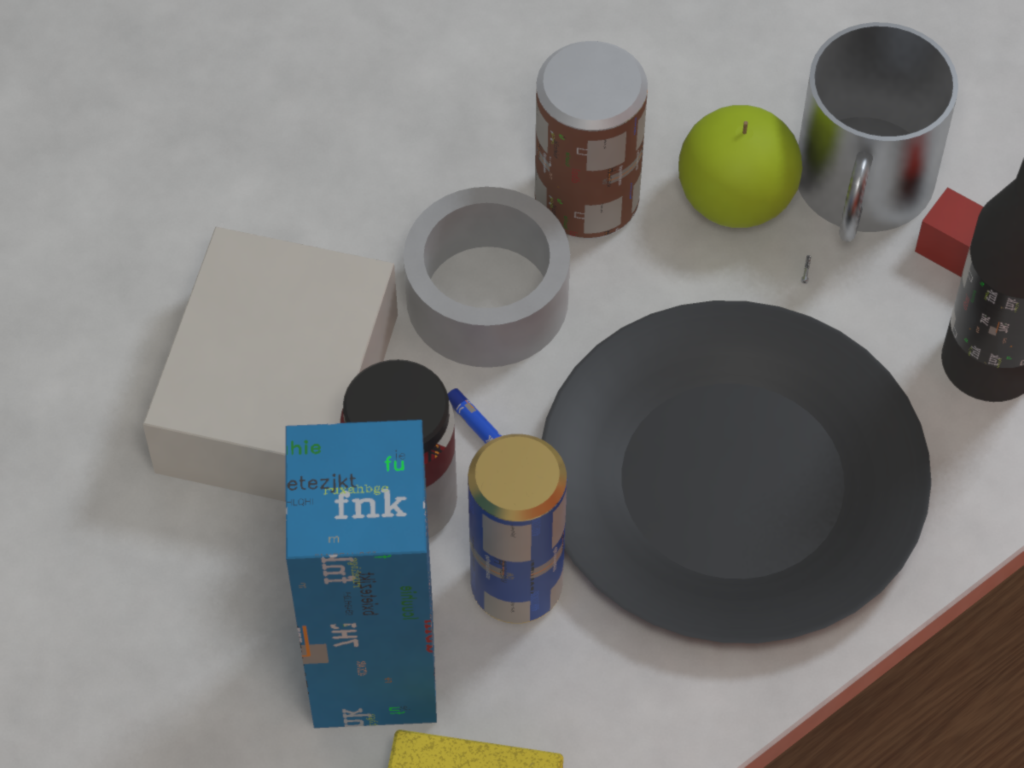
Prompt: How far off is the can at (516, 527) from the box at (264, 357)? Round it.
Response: 0.2 m.

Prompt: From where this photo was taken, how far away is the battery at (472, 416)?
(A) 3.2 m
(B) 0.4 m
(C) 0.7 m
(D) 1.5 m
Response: (D)

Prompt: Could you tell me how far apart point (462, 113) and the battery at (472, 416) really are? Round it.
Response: 0.2 m.

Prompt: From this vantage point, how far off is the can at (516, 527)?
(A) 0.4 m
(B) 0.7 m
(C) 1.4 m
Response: (C)

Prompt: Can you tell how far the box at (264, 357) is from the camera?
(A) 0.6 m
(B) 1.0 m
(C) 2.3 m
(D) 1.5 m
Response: (D)

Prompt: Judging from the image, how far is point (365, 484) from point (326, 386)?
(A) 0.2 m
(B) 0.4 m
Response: (A)

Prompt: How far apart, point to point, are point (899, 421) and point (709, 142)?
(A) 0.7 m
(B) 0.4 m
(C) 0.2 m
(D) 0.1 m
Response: (C)

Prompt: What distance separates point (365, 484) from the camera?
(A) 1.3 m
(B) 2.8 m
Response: (A)

